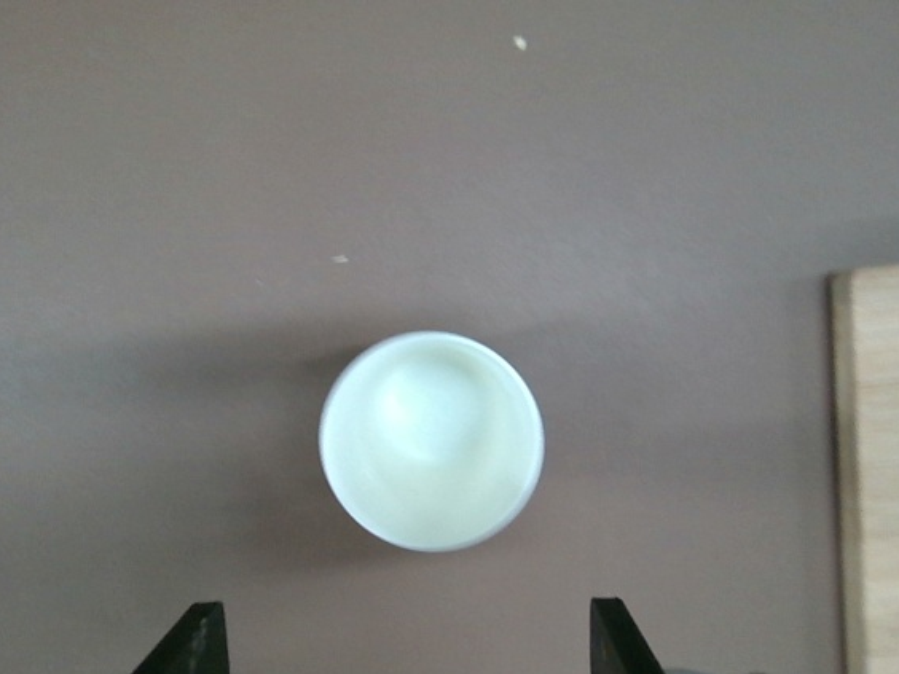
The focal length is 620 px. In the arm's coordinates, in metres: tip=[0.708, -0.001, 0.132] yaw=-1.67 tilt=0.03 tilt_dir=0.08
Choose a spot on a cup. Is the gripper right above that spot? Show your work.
Cup: pixel (431, 442)
Going straight down, the gripper lands at: (417, 543)
Gap right in the image ≈ 0.003 m
Gap up in the image ≈ 0.025 m
Image right, in the arm's axes = (cos(yaw), sin(yaw)) = (cos(-1.67), sin(-1.67)) = (-0.099, -0.995)
Image up, in the arm's axes = (-sin(yaw), cos(yaw)) = (0.995, -0.099)
Move = gap right × image right + gap up × image up = 0.003 × (-0.099, -0.995) + 0.025 × (0.995, -0.099) = (0.025, -0.005) m
New position = tip + move = (0.708, -0.001) + (0.025, -0.005) = (0.733, -0.006) m
Distance to move = √(0.025² + (-0.005)²) = 0.025 m
Lined up (within 0.02 m)? 0.025 ≥ 0.02, so no
